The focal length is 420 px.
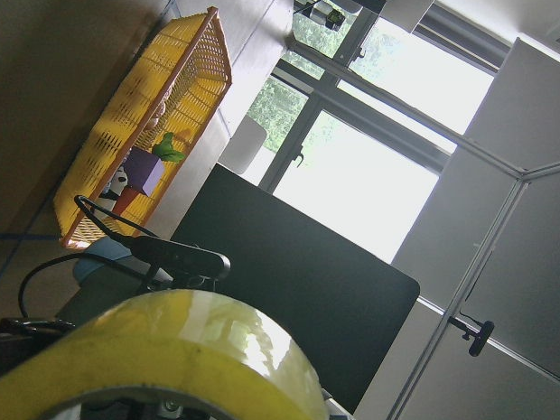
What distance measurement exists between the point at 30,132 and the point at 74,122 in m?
0.076

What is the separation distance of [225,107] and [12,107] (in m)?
0.757

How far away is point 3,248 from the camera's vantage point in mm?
552

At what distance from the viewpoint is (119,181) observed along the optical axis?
2.103ft

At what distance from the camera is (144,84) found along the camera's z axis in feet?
1.948

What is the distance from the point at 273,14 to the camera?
1095mm

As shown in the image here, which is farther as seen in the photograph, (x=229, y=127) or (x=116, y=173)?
(x=229, y=127)

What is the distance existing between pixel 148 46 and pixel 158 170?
8.38 inches

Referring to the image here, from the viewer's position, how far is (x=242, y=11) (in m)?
0.894

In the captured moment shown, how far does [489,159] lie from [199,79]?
1.042 metres

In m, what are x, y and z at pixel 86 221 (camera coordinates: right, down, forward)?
(-0.317, 0.019, 0.685)

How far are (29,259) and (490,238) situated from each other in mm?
1311

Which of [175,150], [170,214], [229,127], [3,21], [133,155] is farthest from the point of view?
[229,127]

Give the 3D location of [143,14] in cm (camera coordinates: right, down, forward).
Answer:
(-18.4, -26.2, 56.4)

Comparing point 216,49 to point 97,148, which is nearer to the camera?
point 97,148

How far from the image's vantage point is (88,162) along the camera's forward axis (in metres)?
0.580

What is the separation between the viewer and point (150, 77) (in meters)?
0.594

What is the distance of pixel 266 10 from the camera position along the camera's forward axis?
1036 millimetres

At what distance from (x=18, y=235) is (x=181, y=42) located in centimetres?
34.8

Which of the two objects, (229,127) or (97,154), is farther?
(229,127)

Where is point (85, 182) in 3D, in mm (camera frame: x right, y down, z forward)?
(-267, -37, 575)

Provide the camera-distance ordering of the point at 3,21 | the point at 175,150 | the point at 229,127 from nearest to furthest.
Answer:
1. the point at 3,21
2. the point at 175,150
3. the point at 229,127

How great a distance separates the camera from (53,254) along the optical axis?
0.691m
